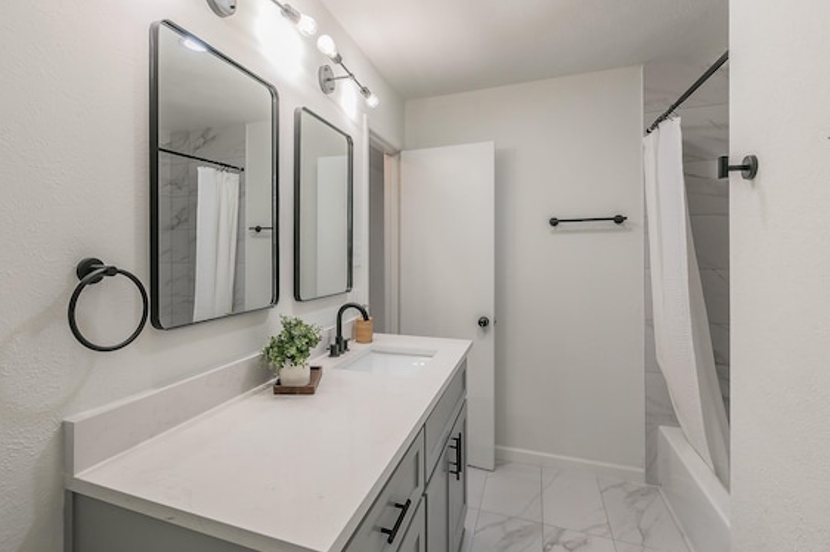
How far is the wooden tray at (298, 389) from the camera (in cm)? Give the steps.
Edges: (276, 380), (320, 380)
Real size ≈ 13.3 cm
Apparent size = 320 - 276 = 44 px
Focal length ≈ 420 px
Depth = focal length * real size / apparent size = 420 * 13.3 / 44 = 127.0 cm
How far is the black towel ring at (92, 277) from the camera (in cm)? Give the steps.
Edges: (99, 259), (99, 352)
Real size ≈ 18.7 cm
Apparent size = 352 - 259 = 93 px
Depth = focal length * real size / apparent size = 420 * 18.7 / 93 = 84.5 cm
